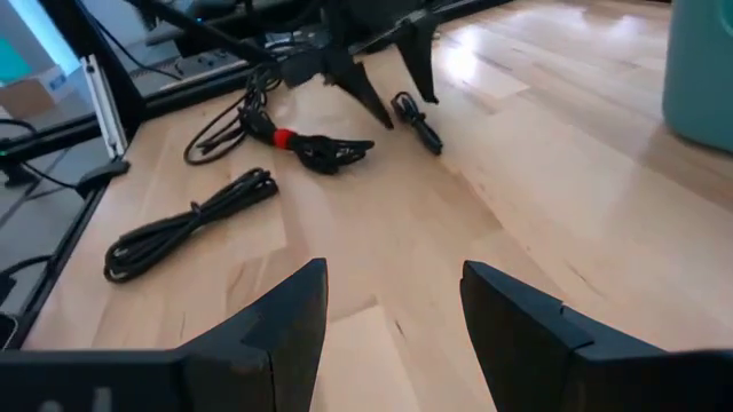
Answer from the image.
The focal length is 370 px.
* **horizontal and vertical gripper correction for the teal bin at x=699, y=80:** 0.20 meters to the right, 0.05 meters up.
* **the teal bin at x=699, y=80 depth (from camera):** 0.24 meters.
